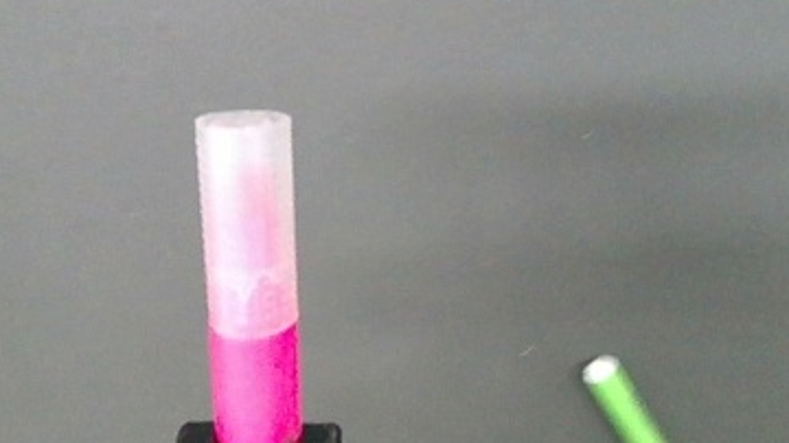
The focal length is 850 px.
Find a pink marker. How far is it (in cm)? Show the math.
Pixel: (244, 145)
Opposite edges: (215, 410), (299, 407)
Apparent span = sqrt((299 - 215)^2 + (410 - 407)^2) = 84 px
Actual span: about 1.4 cm
Depth = focal length * actual span / apparent span = 850 * 1.4 / 84 = 14.2 cm
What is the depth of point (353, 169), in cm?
43.9
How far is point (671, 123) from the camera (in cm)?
41.8
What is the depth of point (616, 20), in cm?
40.5
